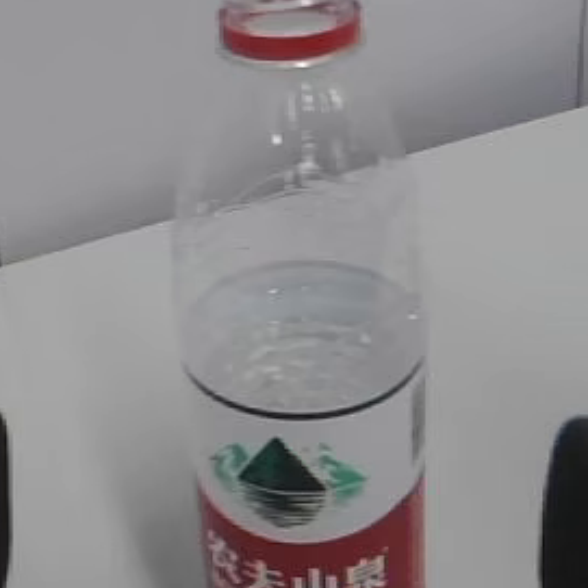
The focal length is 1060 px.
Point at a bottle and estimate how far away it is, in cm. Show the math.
Location: (298, 350)
Edge pixels: (181, 351), (426, 334)
Apparent span = √((426 - 181)² + (351 - 334)²) = 246 px
Physical span ≈ 5.6 cm
Distance from the camera = focal length · physical span / apparent span = 1060 · 5.6 / 246 = 24.1 cm
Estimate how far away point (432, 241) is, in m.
0.509
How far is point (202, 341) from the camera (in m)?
0.234
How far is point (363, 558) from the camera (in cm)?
25.0
